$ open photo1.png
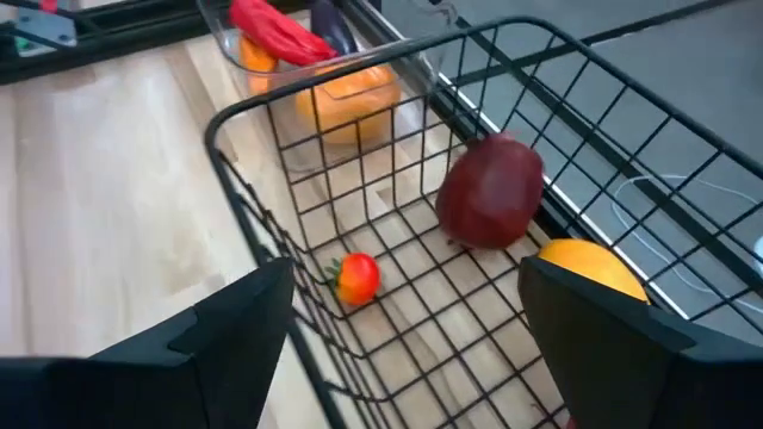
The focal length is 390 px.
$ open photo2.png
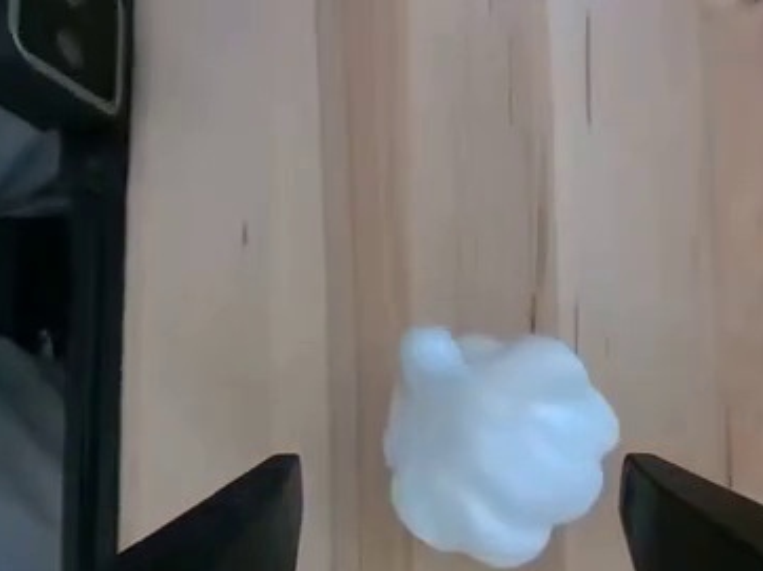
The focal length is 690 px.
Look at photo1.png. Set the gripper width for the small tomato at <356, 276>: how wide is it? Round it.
3 cm
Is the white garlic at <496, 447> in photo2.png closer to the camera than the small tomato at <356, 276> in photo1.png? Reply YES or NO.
YES
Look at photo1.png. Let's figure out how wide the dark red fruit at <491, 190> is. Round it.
6 cm
